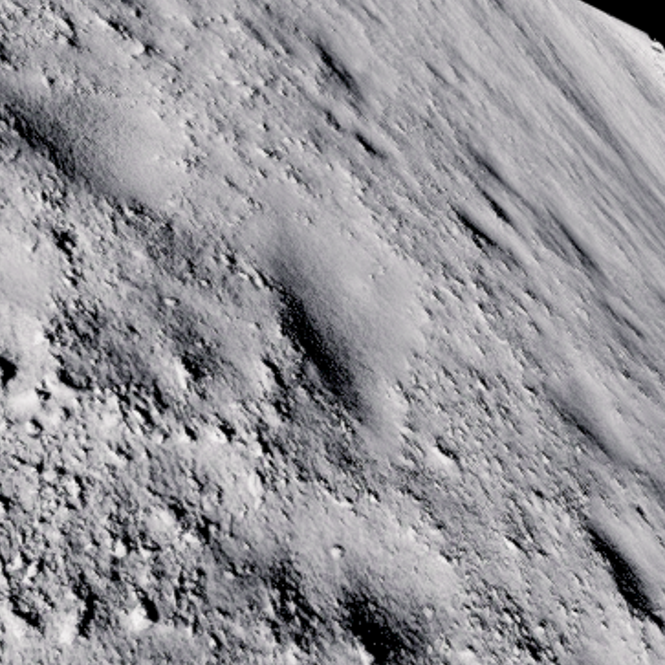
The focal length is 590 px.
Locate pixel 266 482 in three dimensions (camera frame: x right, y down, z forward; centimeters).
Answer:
(-26, 60, 255)

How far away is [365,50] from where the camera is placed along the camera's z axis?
7.10 metres

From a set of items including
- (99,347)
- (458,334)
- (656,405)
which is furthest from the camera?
(656,405)

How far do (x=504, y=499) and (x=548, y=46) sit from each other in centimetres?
2095

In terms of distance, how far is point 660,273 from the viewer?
32.9 feet

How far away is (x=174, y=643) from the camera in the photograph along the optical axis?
2013mm

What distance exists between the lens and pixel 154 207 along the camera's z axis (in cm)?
312

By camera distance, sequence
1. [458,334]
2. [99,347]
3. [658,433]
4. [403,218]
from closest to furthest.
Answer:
[99,347]
[458,334]
[403,218]
[658,433]

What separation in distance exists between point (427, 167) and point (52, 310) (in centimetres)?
444

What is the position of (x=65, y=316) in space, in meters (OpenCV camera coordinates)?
(-1.04, -0.08, 2.46)

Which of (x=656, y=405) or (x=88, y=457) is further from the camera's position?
(x=656, y=405)

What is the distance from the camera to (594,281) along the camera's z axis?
7173 millimetres

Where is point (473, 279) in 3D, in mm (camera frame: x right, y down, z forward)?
(1233, -471, 4955)

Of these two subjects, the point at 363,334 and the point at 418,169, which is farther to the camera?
the point at 418,169

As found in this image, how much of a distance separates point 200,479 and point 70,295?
918 mm

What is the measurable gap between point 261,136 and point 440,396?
2.26m

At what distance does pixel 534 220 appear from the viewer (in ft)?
23.6

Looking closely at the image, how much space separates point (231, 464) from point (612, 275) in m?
7.13

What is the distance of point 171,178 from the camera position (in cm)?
334

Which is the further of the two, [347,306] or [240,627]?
[347,306]

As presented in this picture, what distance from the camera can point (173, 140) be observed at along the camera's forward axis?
356cm

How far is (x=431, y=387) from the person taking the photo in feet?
11.9

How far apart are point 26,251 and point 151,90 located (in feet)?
5.63
